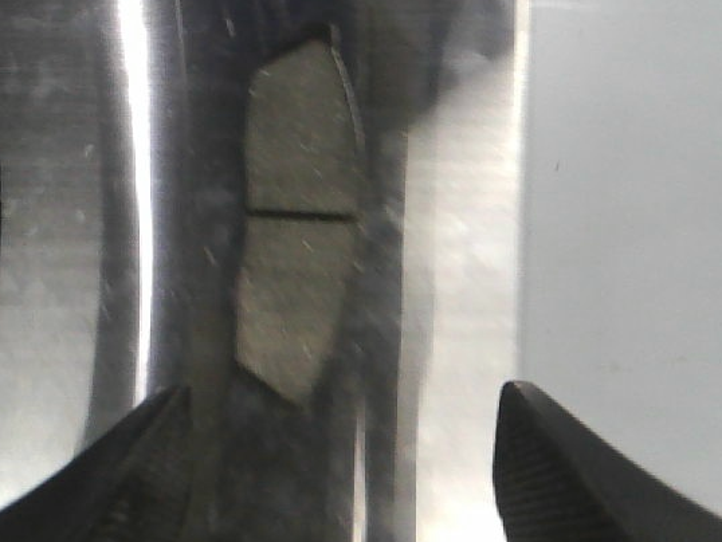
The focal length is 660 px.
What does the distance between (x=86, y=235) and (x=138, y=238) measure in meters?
0.02

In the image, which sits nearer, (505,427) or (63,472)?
(63,472)

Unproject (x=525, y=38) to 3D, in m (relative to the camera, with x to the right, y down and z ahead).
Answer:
(0.048, -0.068, 0.195)

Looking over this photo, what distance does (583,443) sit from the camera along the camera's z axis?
0.09 meters

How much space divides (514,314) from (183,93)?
119 mm

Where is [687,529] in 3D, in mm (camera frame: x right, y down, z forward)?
(33, 26, 69)

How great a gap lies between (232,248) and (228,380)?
40mm

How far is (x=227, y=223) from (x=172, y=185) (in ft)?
0.07

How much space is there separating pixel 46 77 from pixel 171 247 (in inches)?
2.49

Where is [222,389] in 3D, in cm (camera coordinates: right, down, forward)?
(-4.2, 3.6, 20.1)

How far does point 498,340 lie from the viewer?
201 mm

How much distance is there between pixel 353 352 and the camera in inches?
7.82

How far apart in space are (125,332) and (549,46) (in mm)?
153

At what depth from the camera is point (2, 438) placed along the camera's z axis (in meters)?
0.21

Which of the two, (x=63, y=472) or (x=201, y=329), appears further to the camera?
(x=201, y=329)

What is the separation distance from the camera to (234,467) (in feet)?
0.67

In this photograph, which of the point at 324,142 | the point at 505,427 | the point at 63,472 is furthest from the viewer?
the point at 324,142

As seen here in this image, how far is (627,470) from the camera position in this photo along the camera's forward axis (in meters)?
0.08

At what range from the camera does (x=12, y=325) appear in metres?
0.20

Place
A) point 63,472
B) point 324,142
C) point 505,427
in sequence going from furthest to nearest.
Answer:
point 324,142 > point 505,427 > point 63,472

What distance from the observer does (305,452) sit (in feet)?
0.66

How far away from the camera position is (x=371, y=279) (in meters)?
0.20

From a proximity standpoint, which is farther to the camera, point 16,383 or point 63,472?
point 16,383
